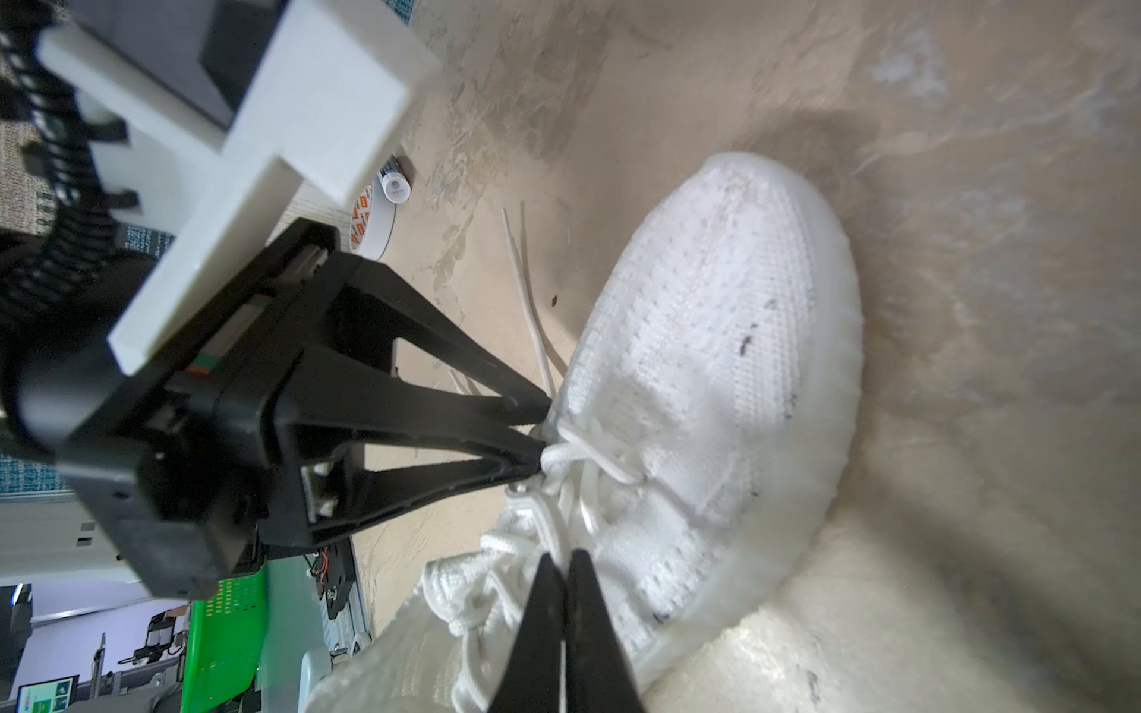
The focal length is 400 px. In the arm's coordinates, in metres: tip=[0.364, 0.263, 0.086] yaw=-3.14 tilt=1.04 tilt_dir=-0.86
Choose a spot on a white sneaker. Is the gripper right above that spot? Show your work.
White sneaker: pixel (699, 426)
Where the gripper would land: (660, 553)
Gap right in the picture ≈ 0.018 m
Gap up in the picture ≈ 0.034 m
Picture right, in the arm's axes = (cos(yaw), sin(yaw)) = (cos(-3.14), sin(-3.14)) = (-1.000, -0.002)
Picture up, in the arm's axes = (-sin(yaw), cos(yaw)) = (0.002, -1.000)
Move = gap right × picture right + gap up × picture up = 0.018 × (-1.000, -0.002) + 0.034 × (0.002, -1.000) = (-0.018, -0.034) m
New position = tip + move = (0.364, 0.263) + (-0.018, -0.034) = (0.346, 0.229) m
Length of the move = √((-0.018)² + (-0.034)²) = 0.038 m
Lined up (within 0.02 m)? 0.038 ≥ 0.02, so no
